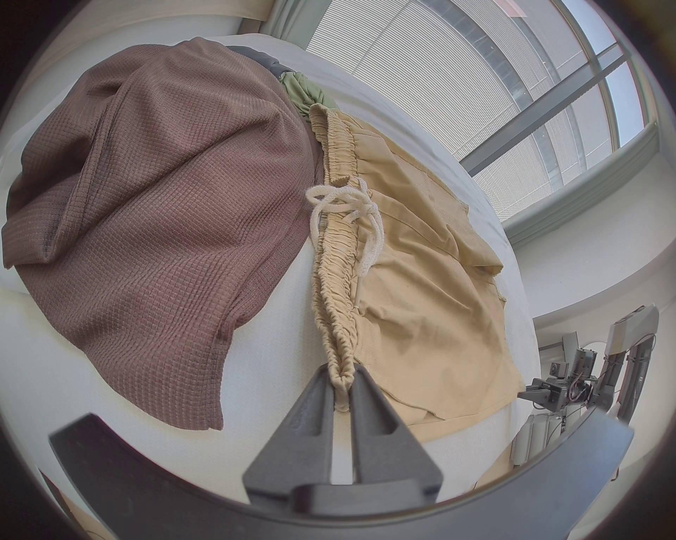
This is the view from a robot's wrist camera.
Seen from the camera, the surface at (240, 160) lies at a depth of 0.104 meters.
The z-distance from the camera to the surface at (308, 335) is 0.118 meters.
The depth at the surface at (209, 148) is 0.089 meters.
